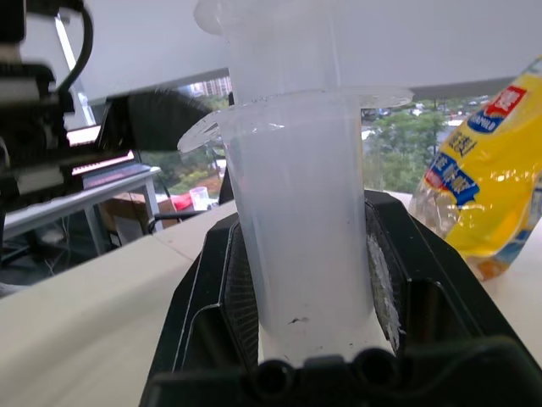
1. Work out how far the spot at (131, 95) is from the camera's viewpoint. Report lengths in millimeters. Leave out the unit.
152
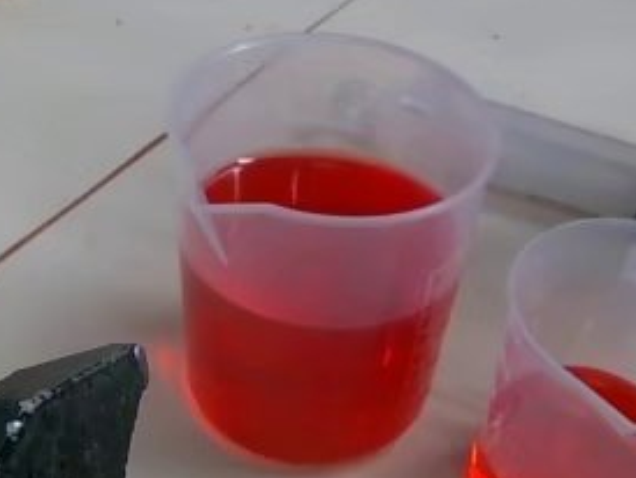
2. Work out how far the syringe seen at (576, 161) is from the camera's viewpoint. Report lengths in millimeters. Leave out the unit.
403
